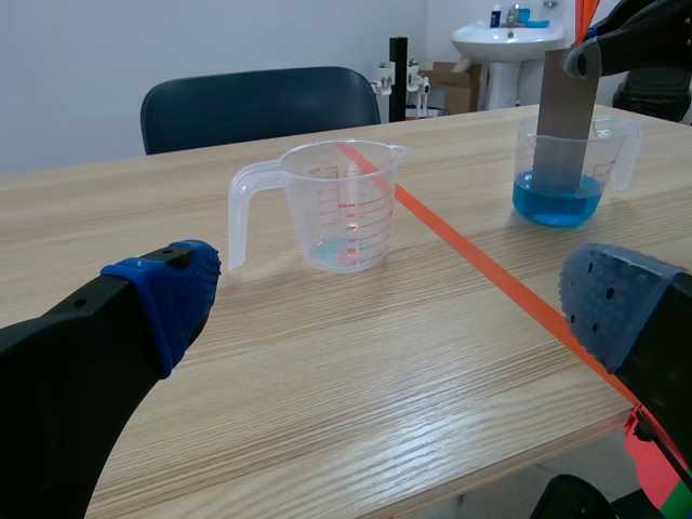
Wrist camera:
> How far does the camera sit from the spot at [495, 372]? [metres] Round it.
It's 0.25 m away.
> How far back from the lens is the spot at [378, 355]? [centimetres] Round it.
Around 27 cm.
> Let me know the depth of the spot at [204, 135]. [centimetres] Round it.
75 cm, roughly.
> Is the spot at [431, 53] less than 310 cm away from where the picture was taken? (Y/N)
Y.
